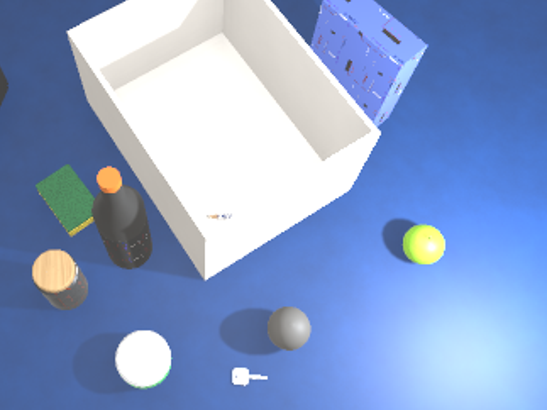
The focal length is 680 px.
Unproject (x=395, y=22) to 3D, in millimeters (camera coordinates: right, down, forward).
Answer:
(183, -281, 1062)

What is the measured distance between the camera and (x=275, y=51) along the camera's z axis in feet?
3.737

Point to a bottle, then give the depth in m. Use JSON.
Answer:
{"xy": [121, 221], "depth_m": 0.928}

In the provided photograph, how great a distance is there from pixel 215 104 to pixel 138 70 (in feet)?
0.513

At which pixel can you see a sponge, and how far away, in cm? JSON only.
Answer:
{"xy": [68, 199], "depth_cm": 111.9}

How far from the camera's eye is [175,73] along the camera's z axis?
125.4cm

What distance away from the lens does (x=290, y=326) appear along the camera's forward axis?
104.8cm

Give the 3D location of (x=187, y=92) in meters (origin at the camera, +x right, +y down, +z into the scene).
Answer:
(-0.162, -0.209, 1.243)

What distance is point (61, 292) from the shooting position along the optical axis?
38.68 inches

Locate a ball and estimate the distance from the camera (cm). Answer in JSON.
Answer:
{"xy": [288, 327], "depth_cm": 104.8}

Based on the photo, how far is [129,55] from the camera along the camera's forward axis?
116.2 cm

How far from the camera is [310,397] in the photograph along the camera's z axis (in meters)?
1.081

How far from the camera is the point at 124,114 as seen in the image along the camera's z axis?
0.974m

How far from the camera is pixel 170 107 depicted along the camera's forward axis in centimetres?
122.8

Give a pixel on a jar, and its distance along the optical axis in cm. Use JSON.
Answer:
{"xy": [60, 280], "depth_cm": 97.0}
